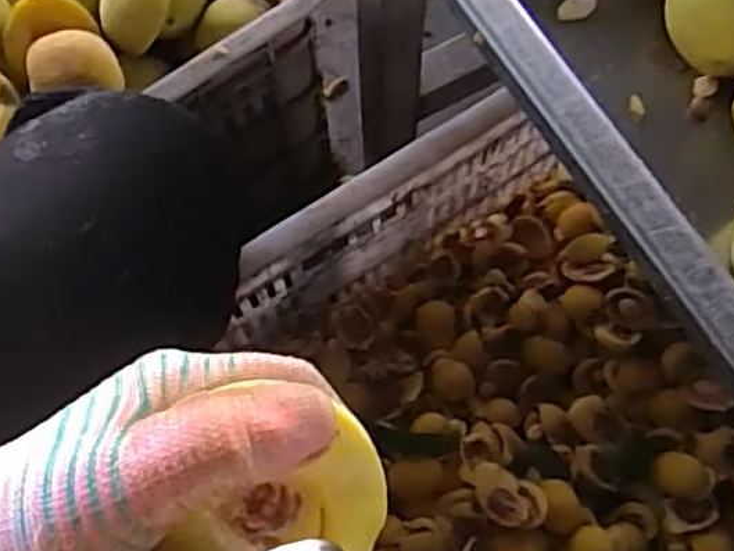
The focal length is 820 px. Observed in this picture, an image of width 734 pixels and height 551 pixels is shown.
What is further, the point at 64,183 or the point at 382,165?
the point at 382,165

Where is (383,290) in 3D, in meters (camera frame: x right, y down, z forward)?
(0.013, 0.012, 0.638)

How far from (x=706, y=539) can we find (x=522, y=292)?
0.690 ft

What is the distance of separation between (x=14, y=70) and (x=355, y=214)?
0.257 metres

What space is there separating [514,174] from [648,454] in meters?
0.227

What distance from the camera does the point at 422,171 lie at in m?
0.534

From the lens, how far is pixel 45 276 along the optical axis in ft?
1.238

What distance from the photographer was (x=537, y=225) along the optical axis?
64.4cm

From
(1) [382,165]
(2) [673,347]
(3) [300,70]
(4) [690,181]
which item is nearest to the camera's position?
(4) [690,181]

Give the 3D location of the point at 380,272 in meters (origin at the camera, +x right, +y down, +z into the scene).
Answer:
(0.011, -0.002, 0.641)

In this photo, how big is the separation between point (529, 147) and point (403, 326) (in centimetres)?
16.5

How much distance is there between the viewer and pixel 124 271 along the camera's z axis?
0.386 meters

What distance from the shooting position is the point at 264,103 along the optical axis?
664 millimetres

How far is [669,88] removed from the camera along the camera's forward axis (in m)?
0.408

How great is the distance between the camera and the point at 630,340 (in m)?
0.580

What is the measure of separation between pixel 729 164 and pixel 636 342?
0.208 meters

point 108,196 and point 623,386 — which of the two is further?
point 623,386

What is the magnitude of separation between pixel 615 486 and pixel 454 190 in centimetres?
23.3

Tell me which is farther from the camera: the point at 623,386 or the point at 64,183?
the point at 623,386

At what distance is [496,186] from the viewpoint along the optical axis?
0.632 meters

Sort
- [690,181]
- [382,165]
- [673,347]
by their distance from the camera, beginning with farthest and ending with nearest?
[673,347] → [382,165] → [690,181]

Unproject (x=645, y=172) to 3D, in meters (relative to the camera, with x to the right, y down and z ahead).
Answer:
(0.111, -0.040, 0.331)

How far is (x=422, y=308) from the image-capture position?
2.068ft
